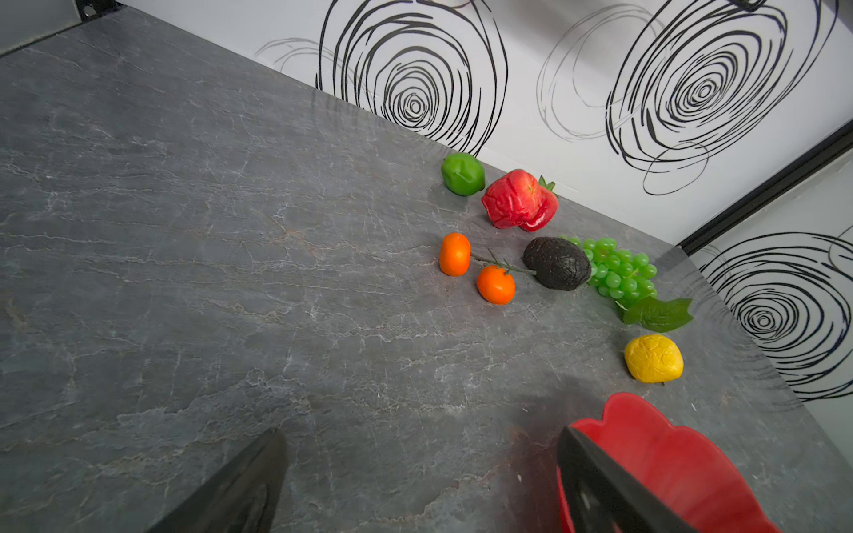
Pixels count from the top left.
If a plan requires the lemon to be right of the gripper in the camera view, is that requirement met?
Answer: yes
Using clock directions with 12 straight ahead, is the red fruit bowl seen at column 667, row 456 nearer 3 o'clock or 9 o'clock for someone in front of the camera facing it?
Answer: 9 o'clock
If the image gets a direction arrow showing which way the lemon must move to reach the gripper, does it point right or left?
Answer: left
